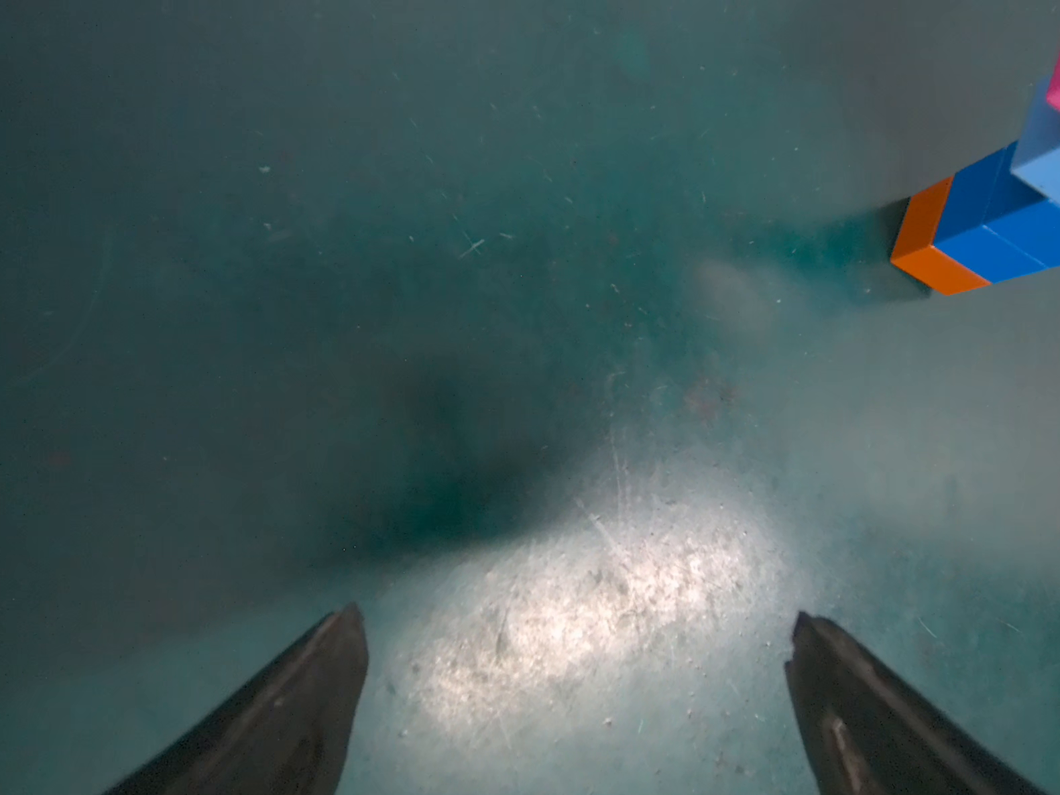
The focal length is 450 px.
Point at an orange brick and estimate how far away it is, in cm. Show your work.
Location: (918, 258)
Opposite edges: (913, 197), (948, 294)
Apparent size = sqrt((948 - 913)^2 + (294 - 197)^2) = 103 px
Physical size: about 4.0 cm
Distance from the camera = focal length * physical size / apparent size = 450 * 4.0 / 103 = 17.5 cm
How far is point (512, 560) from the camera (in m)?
0.144
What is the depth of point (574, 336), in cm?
15.0
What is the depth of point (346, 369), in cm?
13.1
